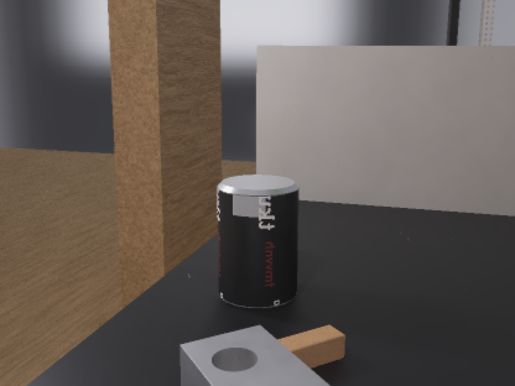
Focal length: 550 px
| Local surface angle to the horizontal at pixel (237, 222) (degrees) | 90 |
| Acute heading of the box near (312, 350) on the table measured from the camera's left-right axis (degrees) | 29 |
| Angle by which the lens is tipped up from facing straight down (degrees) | 77 |
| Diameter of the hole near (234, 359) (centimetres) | 3 |
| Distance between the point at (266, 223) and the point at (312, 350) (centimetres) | 12 |
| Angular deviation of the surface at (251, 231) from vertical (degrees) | 0 |
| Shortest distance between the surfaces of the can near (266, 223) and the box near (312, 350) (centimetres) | 8 |
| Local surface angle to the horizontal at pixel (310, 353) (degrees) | 89 |
